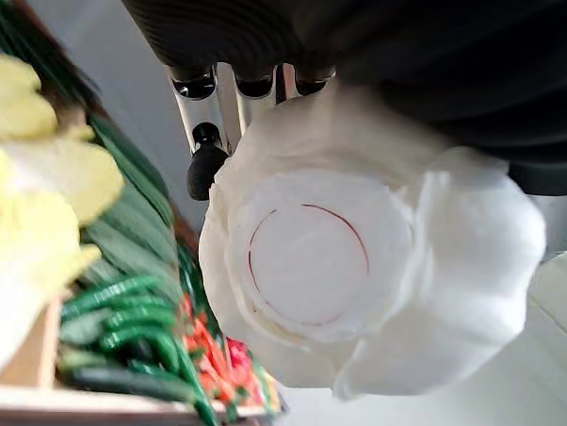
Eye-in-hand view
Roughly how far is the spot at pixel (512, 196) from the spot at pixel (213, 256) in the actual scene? 0.08 meters.
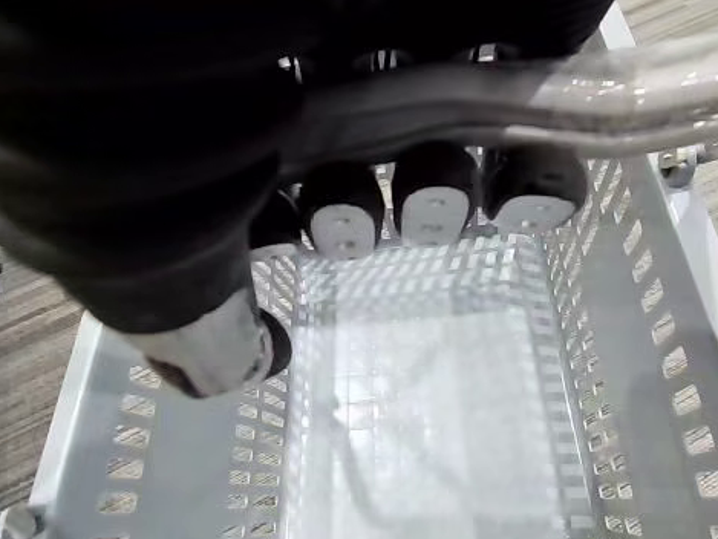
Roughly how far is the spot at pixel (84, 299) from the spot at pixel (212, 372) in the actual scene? 0.03 meters.
